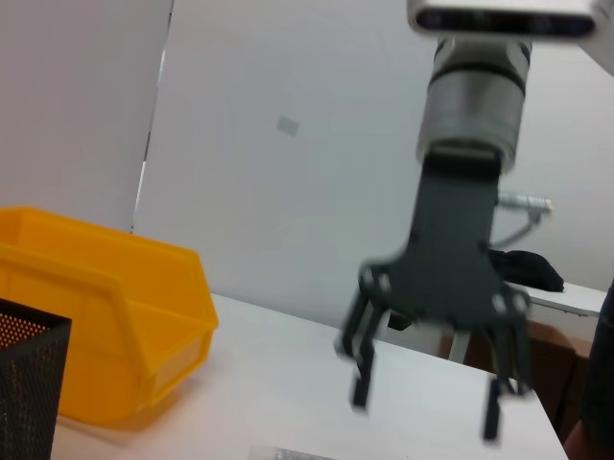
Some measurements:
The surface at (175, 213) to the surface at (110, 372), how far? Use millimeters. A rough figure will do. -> roughly 470 mm
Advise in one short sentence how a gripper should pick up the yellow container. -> Pinch one of its thin walls at the rim from above and lift slowly, keeping it level.
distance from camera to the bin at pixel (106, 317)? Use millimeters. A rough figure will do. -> roughly 414 mm
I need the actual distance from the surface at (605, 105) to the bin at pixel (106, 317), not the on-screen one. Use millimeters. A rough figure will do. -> roughly 2730 mm
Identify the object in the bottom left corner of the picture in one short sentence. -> It is a black mesh container, only partly in view.
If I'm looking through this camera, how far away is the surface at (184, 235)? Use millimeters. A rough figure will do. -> roughly 870 mm
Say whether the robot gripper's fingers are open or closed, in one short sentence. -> The gripper's fingers are open.
